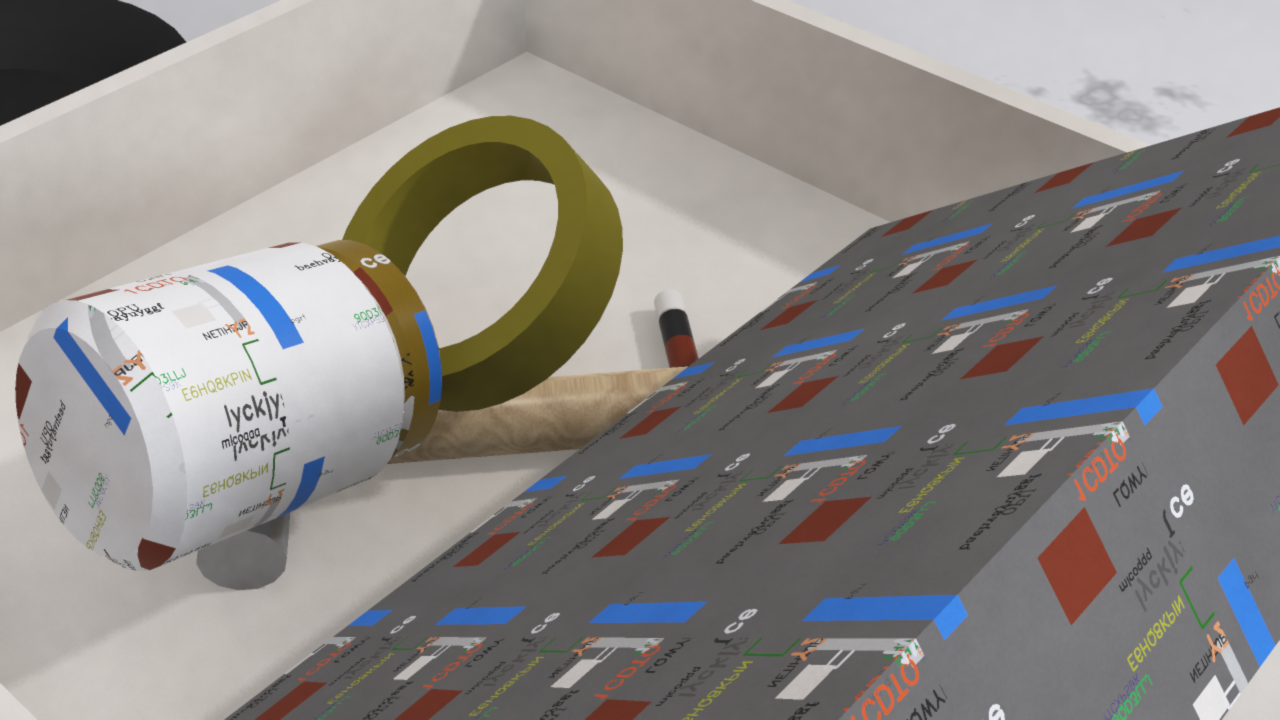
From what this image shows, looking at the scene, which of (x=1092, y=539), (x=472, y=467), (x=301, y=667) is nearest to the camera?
(x=1092, y=539)

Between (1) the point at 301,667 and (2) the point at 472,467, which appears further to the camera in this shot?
(2) the point at 472,467

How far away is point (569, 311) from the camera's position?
47.6cm

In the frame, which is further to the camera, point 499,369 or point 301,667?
point 499,369

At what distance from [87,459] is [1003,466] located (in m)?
0.248

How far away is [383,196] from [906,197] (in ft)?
0.701

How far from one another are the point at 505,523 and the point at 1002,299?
14.5cm

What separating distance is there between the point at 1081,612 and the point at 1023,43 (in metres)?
0.532

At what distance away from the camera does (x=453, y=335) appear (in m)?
0.575

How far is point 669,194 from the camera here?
2.112 ft

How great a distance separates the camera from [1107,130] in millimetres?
549

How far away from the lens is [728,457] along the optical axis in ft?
1.234

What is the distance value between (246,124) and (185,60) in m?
0.043

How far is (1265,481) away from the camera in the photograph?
29.9 cm

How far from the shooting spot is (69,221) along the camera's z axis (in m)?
0.577

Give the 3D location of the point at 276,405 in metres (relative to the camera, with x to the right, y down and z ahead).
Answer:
(-0.096, 0.012, 0.413)

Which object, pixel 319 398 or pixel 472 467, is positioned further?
pixel 472 467

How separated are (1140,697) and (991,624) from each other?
0.128 feet

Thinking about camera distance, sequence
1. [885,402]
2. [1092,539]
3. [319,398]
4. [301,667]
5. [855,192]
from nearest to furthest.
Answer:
[1092,539] < [885,402] < [301,667] < [319,398] < [855,192]

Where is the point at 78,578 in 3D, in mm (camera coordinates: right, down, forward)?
(-174, 68, 485)

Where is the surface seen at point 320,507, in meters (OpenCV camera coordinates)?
(-0.104, 0.048, 0.508)

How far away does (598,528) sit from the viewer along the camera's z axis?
376mm

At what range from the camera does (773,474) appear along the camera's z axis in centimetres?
34.7
